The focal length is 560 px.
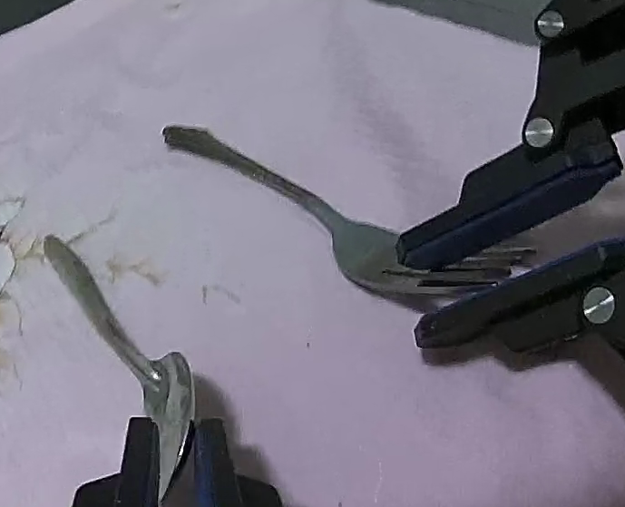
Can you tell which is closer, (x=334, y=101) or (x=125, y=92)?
(x=334, y=101)

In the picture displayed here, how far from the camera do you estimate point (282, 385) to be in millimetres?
146

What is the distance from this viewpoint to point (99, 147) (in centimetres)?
25.1

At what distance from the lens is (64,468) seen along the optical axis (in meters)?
0.136

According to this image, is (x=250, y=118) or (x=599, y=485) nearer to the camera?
(x=599, y=485)

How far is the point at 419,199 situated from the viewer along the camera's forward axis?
7.24 inches

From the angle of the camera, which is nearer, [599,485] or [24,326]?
[599,485]

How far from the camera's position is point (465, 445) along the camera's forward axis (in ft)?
0.410

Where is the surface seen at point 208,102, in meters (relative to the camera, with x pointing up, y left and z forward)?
(0.072, 0.047, 0.257)

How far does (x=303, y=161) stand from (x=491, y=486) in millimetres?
135

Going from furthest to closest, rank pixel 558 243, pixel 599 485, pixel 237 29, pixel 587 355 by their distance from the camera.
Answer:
pixel 237 29 → pixel 558 243 → pixel 587 355 → pixel 599 485

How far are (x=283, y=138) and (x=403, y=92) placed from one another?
5.6cm

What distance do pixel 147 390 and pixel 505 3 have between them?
0.647 m

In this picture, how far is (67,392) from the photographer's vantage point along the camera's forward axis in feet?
0.506

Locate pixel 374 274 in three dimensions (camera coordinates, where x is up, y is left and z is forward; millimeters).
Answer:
(-6, -18, 163)

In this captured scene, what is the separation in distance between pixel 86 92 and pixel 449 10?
0.555 metres

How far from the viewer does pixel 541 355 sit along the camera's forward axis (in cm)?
13.7

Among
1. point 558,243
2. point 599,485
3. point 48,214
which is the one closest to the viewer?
point 599,485

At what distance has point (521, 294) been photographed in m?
0.119

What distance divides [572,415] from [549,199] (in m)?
0.054

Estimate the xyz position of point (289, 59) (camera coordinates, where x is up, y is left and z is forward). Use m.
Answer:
(0.098, 0.008, 0.271)

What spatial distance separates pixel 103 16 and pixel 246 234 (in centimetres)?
31.1

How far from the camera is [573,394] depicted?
128 millimetres
